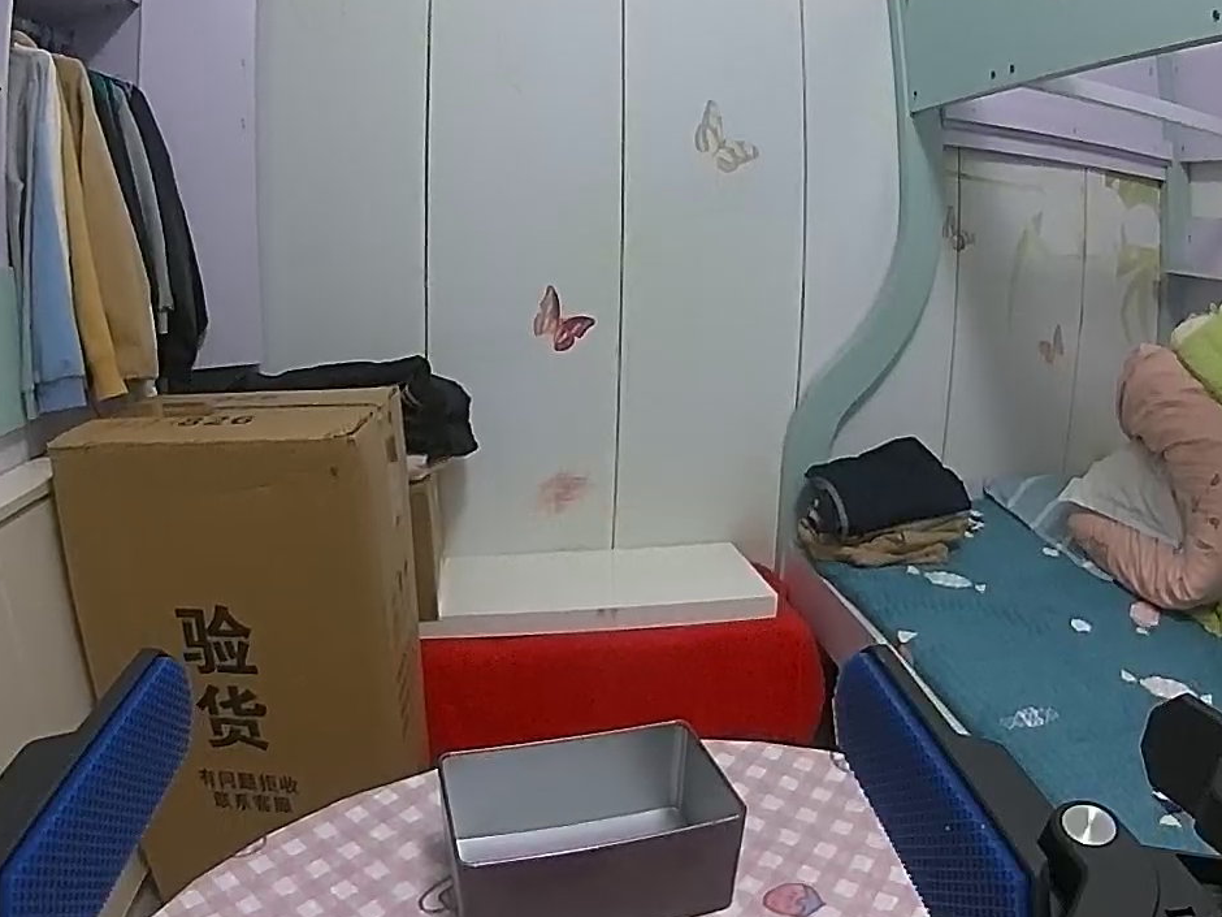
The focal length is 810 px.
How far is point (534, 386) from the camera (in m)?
1.689
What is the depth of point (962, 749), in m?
0.080
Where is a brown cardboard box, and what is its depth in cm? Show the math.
Pixel: (433, 536)
Opposite edges: (423, 467), (430, 621)
Apparent size = sqrt((430 - 423)^2 + (621 - 467)^2) = 154 px
Physical size ≈ 28.0 cm
Depth = focal length * physical size / apparent size = 810 * 28.0 / 154 = 147.3 cm
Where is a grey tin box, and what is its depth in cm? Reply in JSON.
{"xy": [541, 807], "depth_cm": 43.6}
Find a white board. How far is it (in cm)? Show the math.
Pixel: (527, 31)
Opposite edges: (429, 218), (619, 218)
Apparent size = 619 - 429 = 190 px
Physical size ≈ 39.0 cm
Depth = focal length * physical size / apparent size = 810 * 39.0 / 190 = 166.3 cm
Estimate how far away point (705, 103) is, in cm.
156.7
